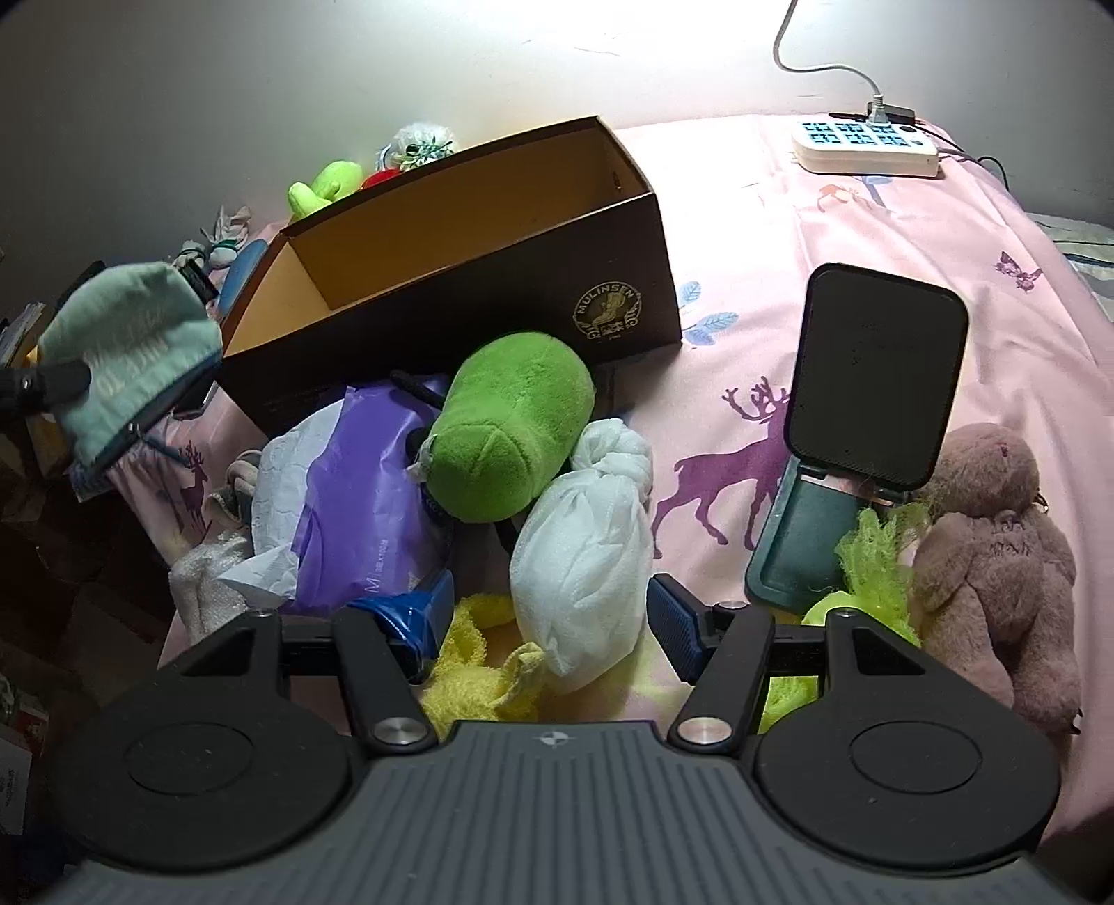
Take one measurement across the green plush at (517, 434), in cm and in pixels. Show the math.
Real size ≈ 6.7 cm
Edge pixels: (447, 396), (565, 461)
Size in pixels = sqrt((565 - 447)^2 + (461 - 396)^2) = 135 px
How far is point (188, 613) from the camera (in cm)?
24.4
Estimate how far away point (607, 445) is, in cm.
26.3
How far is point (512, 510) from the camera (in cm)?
22.3
